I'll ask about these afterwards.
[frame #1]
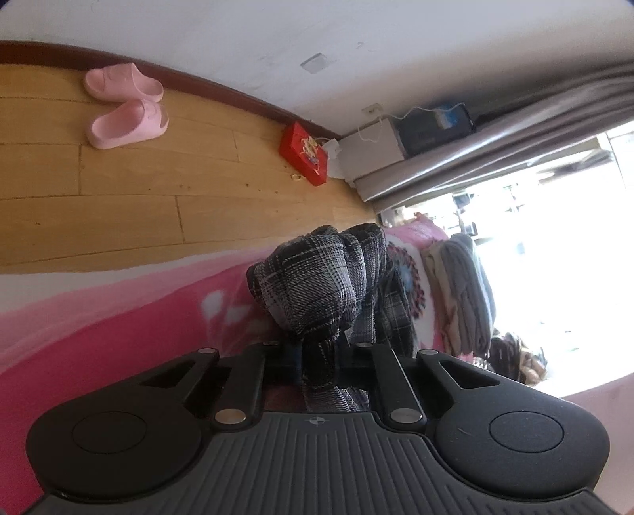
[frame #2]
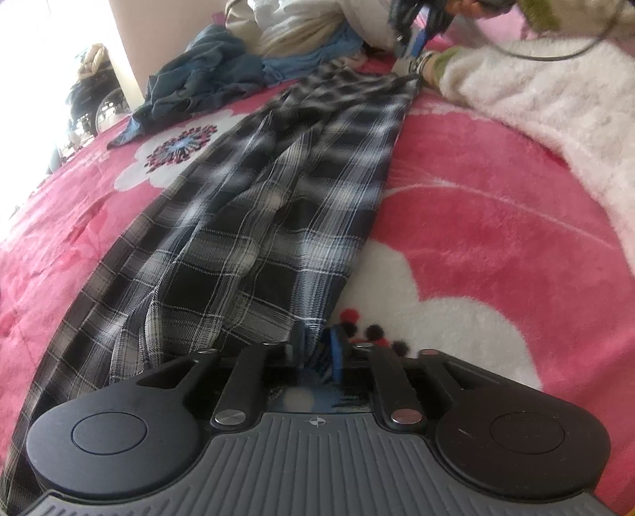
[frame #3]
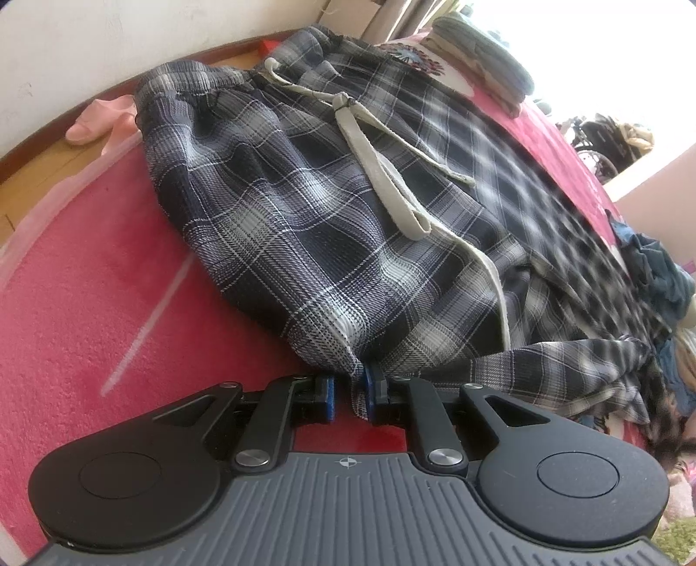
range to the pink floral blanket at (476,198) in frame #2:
21.2 cm
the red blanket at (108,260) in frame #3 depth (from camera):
12.5 cm
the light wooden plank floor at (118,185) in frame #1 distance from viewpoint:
53.4 cm
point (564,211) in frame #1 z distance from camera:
224.4 cm
